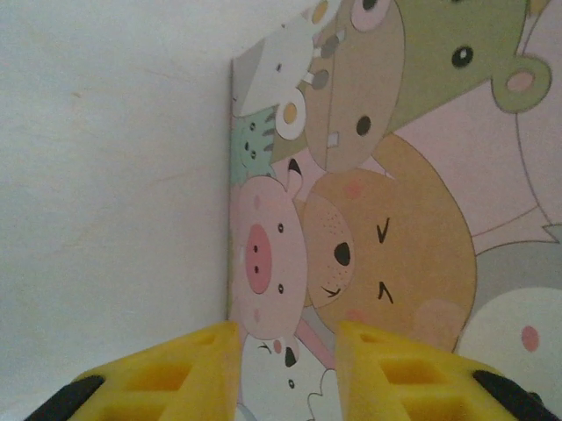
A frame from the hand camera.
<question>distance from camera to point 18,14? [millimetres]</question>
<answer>Roughly 120 mm.</answer>
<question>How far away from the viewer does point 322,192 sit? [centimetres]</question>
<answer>Its depth is about 12.0 cm.</answer>
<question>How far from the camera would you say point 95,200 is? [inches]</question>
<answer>Approximately 5.4 in.</answer>
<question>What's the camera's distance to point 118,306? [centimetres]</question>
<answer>It's 14.2 cm away.</answer>
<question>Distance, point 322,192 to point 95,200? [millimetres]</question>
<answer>Best guess: 90 mm.</answer>
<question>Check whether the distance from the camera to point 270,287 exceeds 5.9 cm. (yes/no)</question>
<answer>Yes.</answer>
